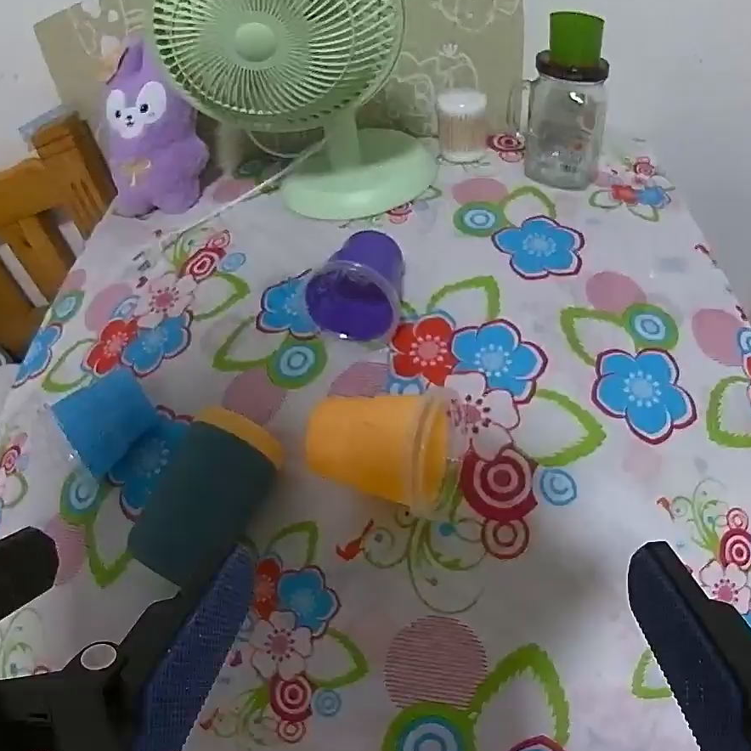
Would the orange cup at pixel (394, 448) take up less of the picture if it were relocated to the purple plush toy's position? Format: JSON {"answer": "yes"}
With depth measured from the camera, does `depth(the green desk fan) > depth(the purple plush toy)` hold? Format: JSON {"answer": "no"}
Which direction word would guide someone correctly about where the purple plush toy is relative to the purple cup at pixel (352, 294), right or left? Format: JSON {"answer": "left"}
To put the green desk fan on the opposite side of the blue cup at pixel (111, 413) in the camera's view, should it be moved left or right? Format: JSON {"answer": "left"}
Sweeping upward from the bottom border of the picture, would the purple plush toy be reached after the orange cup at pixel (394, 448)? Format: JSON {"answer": "yes"}
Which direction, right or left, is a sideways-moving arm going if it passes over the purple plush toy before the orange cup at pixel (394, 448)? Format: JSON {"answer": "right"}
